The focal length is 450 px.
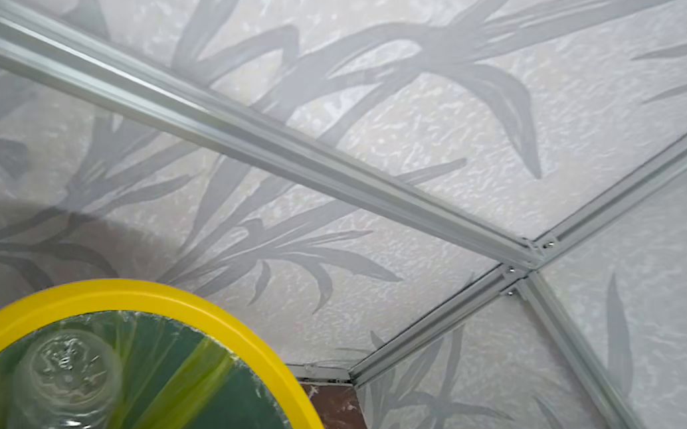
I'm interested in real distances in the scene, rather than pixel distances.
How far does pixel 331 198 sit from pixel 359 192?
0.040 meters

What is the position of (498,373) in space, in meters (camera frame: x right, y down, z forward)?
(0.243, 0.244, 0.761)

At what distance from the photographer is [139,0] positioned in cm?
29.4

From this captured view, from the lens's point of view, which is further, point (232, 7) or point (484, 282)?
point (484, 282)

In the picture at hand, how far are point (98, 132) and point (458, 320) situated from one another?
656 mm

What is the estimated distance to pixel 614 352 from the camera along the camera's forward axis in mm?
671

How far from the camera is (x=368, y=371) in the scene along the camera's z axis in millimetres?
892

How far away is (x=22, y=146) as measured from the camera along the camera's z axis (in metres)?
0.326

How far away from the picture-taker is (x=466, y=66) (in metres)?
0.450

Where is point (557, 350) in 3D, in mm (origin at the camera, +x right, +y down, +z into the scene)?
(306, 193, 716)

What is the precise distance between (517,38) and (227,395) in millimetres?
386

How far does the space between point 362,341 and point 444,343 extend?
144mm

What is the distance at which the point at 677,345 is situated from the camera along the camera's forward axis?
0.634 m

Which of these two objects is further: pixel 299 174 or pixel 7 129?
pixel 299 174

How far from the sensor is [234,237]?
1.652 feet

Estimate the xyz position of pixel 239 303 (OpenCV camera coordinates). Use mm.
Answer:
(-149, 119, 609)

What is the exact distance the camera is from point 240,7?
1.073 ft

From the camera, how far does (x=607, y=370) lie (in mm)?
671

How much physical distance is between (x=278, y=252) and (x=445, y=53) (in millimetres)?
274

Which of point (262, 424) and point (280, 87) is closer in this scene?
point (262, 424)

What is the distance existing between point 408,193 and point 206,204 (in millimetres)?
232

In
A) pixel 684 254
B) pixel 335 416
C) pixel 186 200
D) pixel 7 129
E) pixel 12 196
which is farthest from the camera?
pixel 335 416

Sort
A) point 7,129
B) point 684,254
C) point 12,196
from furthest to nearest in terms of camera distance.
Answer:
point 684,254, point 12,196, point 7,129
